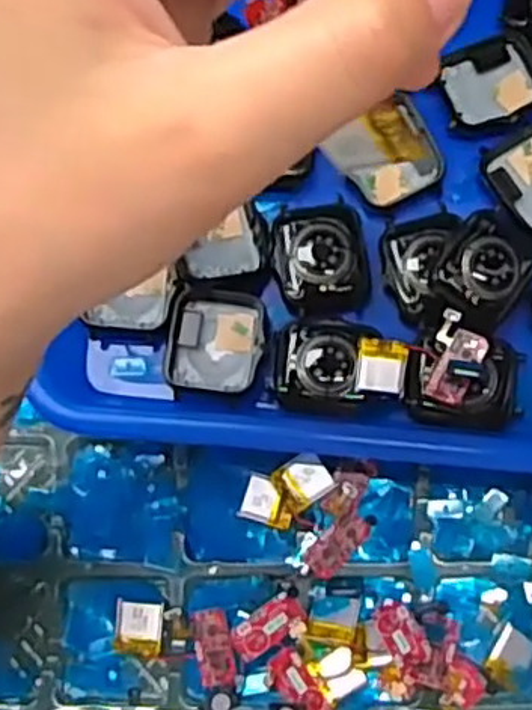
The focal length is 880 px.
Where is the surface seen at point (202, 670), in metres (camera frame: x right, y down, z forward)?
(-0.025, 0.122, 0.334)

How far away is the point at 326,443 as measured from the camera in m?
0.35

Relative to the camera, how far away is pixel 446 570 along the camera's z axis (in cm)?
33.3

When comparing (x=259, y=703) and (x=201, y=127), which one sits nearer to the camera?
(x=201, y=127)

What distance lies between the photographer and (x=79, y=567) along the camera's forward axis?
348 mm

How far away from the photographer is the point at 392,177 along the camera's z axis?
1.196 ft

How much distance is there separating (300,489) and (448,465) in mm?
60

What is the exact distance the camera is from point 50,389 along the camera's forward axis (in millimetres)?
335

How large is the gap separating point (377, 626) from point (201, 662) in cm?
7.0

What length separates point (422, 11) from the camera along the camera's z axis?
0.14 metres

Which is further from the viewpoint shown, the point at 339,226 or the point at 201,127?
the point at 339,226

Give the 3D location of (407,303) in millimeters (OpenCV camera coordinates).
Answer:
(57, -20, 351)

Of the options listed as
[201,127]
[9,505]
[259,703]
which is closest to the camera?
[201,127]

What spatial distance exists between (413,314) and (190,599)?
0.14 m

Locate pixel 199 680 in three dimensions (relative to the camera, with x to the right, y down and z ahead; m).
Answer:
(-0.026, 0.127, 0.334)

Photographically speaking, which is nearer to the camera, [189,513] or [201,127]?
[201,127]

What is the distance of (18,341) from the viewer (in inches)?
6.77

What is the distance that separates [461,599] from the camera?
0.34 metres

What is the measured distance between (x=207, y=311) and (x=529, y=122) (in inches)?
5.97

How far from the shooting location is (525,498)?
1.120 feet

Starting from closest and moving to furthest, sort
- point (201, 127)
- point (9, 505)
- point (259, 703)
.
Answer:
point (201, 127)
point (259, 703)
point (9, 505)

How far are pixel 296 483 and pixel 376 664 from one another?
2.95 inches
